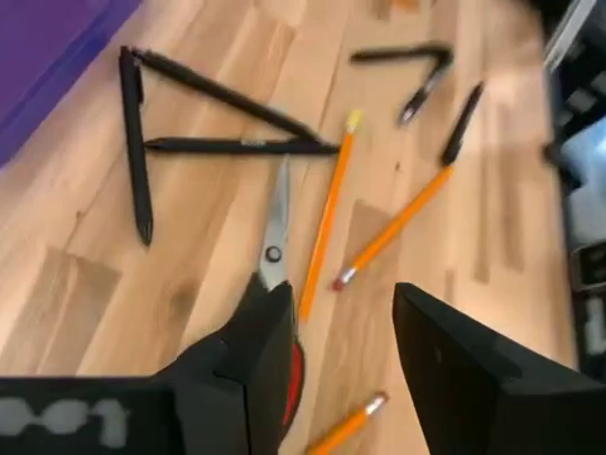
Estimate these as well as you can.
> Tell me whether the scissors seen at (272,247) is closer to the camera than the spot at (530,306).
Yes.
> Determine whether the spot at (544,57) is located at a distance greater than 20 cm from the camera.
Yes.
